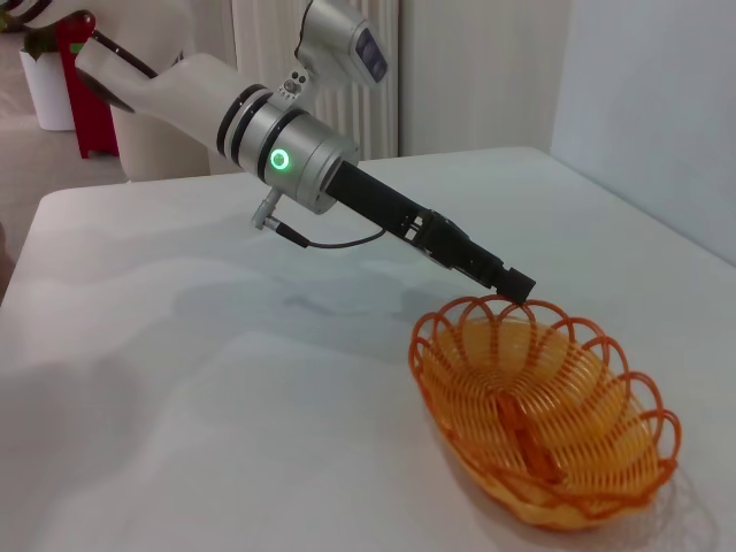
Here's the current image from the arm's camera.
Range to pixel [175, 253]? 633 millimetres
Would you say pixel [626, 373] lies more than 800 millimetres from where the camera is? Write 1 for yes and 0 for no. 0
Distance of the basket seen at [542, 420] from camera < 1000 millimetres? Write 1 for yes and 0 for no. 1
